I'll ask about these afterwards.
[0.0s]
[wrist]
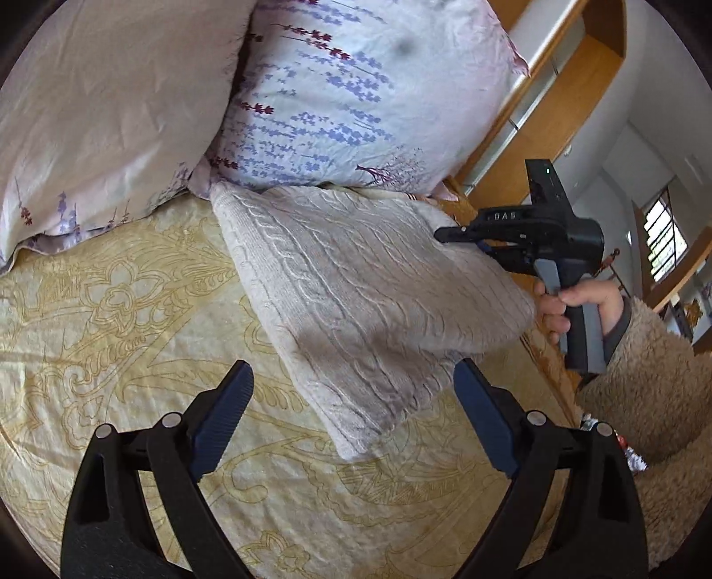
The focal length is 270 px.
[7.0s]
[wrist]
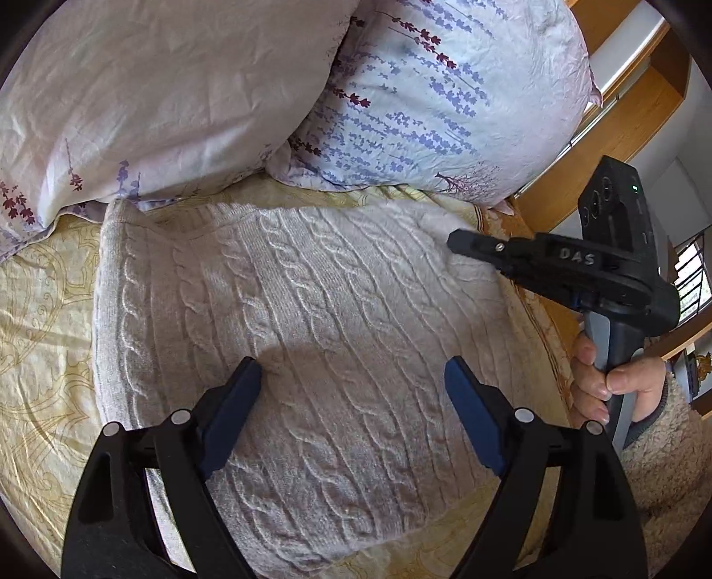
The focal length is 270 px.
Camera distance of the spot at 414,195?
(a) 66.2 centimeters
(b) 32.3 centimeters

b

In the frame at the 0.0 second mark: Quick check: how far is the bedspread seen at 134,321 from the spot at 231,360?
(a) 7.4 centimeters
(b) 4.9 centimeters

a

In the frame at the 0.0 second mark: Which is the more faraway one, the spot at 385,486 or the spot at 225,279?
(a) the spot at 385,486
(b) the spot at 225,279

b

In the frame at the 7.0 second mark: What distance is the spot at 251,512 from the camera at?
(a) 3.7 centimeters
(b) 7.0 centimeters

b

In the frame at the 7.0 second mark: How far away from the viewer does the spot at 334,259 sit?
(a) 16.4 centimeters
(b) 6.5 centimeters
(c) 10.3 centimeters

a

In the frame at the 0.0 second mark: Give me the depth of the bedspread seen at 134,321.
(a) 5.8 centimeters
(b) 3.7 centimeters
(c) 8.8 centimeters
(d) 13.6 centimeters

d

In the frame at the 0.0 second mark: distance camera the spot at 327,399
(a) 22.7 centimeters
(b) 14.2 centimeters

b

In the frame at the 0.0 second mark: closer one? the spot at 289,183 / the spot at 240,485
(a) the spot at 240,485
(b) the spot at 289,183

a

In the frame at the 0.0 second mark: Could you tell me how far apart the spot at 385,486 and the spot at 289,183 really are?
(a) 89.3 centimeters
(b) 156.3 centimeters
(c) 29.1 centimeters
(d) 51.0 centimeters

c

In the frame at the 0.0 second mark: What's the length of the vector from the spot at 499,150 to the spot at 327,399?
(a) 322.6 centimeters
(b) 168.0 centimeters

b

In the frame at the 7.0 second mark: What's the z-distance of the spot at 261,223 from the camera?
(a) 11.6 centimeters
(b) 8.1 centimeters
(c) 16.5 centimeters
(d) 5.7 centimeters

c

